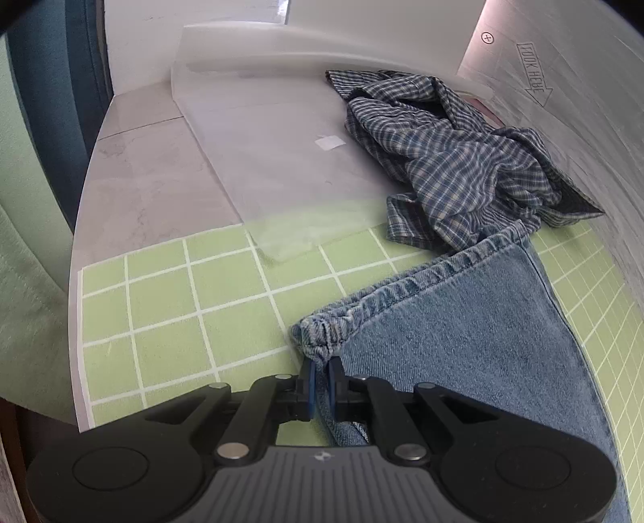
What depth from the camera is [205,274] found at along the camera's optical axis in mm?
200

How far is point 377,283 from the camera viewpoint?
0.206 meters

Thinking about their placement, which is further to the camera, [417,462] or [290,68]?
[290,68]

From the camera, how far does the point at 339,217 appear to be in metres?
0.251

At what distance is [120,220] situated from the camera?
0.210m

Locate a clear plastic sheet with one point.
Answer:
(274, 161)

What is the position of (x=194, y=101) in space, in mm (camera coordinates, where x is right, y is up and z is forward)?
(-172, 263, 321)

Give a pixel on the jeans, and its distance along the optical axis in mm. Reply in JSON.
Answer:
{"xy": [475, 338], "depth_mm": 198}

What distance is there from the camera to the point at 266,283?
20.7cm

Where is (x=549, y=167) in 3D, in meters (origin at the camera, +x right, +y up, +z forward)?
(0.270, 0.150, 0.256)

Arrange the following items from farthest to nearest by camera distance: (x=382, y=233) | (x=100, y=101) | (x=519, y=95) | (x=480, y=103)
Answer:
(x=480, y=103) → (x=519, y=95) → (x=100, y=101) → (x=382, y=233)

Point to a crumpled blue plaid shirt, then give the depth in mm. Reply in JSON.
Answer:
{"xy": [463, 161], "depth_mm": 234}

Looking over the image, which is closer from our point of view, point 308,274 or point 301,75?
point 308,274

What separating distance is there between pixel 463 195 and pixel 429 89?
221 millimetres

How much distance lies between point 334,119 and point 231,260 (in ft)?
0.833

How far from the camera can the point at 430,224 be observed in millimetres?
227

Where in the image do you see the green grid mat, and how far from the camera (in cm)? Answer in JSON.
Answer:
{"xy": [169, 306], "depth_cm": 18.3}

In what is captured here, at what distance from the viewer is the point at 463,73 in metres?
0.499

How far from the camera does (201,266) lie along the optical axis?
7.96 inches

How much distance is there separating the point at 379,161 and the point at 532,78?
19.26 inches

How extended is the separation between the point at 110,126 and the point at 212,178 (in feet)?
0.701
